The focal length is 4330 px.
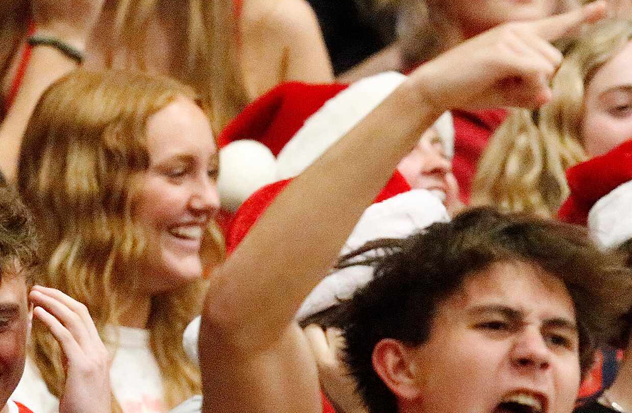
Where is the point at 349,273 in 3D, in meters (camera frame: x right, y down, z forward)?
(0.06, 0.12, 7.91)

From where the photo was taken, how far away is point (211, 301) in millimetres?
5872

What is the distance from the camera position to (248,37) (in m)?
10.9

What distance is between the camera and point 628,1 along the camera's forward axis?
1111cm

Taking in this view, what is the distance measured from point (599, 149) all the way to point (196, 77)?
3.52ft

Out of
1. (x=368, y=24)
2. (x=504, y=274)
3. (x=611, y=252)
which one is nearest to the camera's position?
(x=504, y=274)

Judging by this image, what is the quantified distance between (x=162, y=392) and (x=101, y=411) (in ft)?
6.81

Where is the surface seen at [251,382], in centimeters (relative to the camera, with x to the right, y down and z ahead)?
(-9, 24, 588)

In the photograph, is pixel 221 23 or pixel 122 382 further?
pixel 221 23

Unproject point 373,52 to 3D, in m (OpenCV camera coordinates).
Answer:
(0.16, -0.42, 11.96)

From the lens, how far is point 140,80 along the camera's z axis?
9244mm

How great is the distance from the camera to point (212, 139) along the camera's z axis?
919 cm

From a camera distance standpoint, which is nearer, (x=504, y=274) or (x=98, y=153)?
(x=504, y=274)

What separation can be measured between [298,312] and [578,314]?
454 millimetres

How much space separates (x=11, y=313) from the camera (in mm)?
7063

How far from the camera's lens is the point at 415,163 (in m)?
9.51

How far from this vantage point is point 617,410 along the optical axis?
821 cm

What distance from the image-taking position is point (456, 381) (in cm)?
632

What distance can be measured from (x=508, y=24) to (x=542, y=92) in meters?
0.30

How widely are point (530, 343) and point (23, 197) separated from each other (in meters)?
2.95

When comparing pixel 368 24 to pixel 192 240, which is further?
pixel 368 24

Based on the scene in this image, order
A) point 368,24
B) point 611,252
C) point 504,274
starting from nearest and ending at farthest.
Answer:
point 504,274, point 611,252, point 368,24

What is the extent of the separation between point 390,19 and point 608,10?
0.72m
